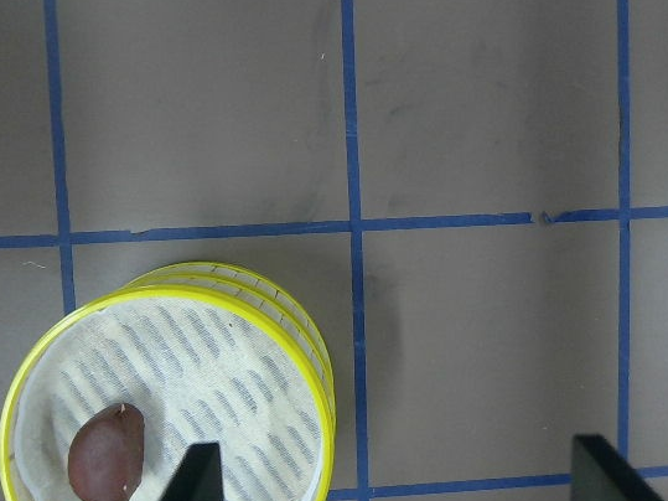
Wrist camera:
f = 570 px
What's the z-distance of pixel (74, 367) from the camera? 40.5 centimeters.
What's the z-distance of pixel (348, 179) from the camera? 48.4 centimeters.
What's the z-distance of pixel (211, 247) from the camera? 48.8 centimeters.
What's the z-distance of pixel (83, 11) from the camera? 46.7 centimeters.
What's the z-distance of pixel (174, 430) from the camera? 41.5 centimeters.
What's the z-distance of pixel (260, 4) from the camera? 46.8 centimeters.
